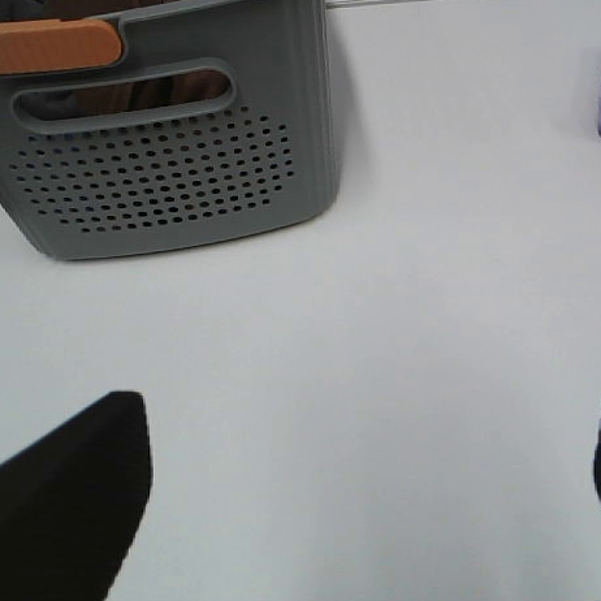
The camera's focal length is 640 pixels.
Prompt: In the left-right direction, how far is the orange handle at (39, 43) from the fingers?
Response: Left: 16.0 centimetres.

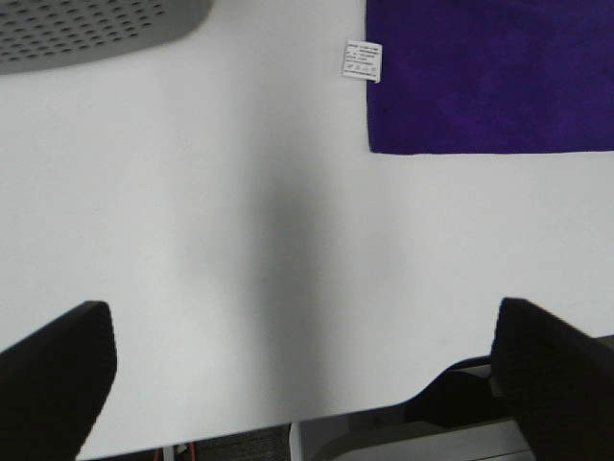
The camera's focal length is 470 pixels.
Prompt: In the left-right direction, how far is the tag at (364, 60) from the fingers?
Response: Right: 4.7 centimetres.

